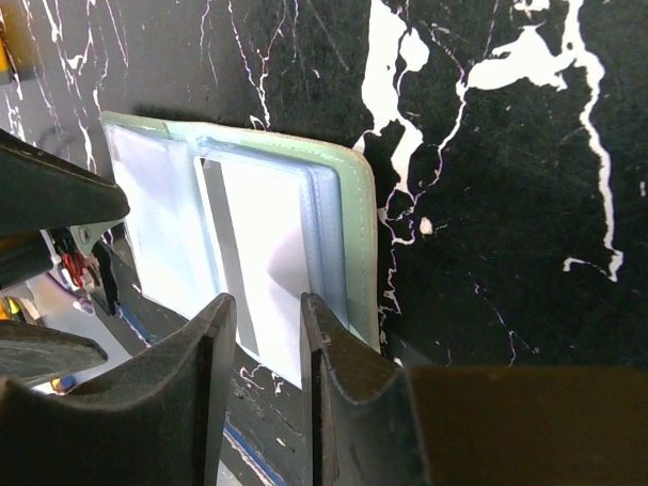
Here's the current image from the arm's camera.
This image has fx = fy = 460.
- Which one is less deep in the scene, the point at 233,393 or the point at 402,213?
- The point at 402,213
- Please report the distance between the lens and the point at 2,256. Use metres.
- 0.348 m
- Depth of the point at 222,395 from the viewer, in metres?
- 0.120 m
- Checking: how far is the point at 346,69 from my camera right now, in metres?
- 0.121 m
- distance the point at 247,340 and the point at 402,213
Use metres.
- 0.098 m
